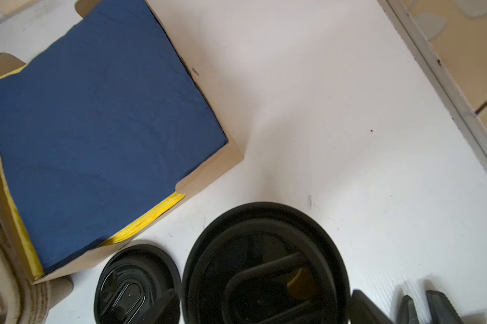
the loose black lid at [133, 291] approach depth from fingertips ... 3 in.
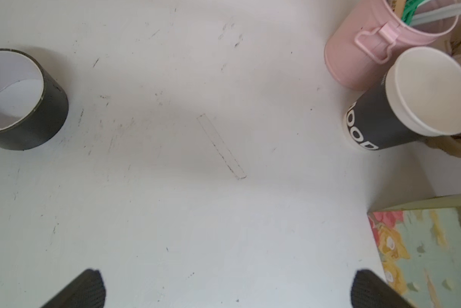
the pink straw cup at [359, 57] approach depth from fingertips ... 10 in.
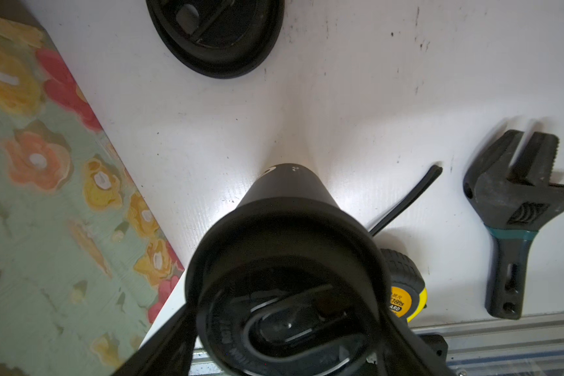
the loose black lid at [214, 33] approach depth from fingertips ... 4 in.
